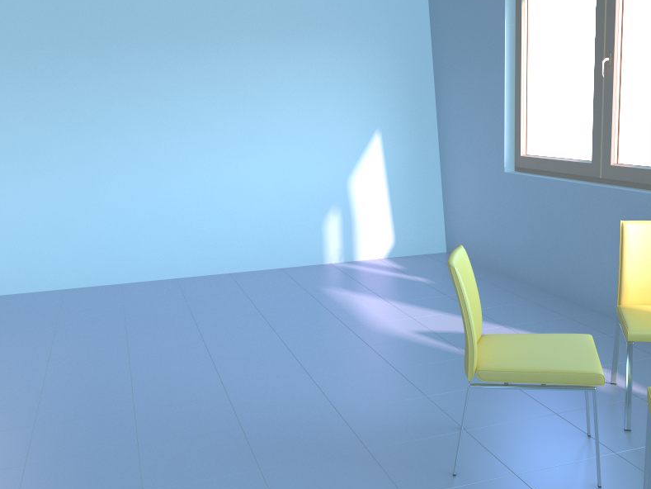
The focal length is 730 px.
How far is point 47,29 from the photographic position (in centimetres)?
501

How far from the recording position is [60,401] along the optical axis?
3.18m

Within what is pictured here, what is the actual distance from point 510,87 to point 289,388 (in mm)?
2674

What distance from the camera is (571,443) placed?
256 centimetres

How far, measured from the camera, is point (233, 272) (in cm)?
550

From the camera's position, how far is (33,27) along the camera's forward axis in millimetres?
4981

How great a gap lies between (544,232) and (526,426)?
202 cm

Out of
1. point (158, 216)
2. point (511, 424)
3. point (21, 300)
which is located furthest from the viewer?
point (158, 216)

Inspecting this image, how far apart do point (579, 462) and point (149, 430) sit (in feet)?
5.21

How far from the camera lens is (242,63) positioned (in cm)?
537

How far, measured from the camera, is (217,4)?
5310 mm

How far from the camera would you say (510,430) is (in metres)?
2.68

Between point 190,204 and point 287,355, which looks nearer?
point 287,355

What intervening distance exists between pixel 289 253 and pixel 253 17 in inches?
69.1

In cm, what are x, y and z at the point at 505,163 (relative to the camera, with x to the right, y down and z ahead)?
(120, -54, 487)

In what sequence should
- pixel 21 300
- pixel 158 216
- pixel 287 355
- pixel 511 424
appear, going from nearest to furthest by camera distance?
pixel 511 424 → pixel 287 355 → pixel 21 300 → pixel 158 216

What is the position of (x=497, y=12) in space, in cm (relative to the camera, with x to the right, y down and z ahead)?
(113, -151, 477)

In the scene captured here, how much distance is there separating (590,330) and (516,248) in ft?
3.75

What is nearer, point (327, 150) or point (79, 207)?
point (79, 207)

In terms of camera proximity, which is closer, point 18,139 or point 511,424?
point 511,424

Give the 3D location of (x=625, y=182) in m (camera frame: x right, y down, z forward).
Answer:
(1.59, -0.32, 3.84)

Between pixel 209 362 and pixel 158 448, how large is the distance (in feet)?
2.98

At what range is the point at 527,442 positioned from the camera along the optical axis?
102 inches
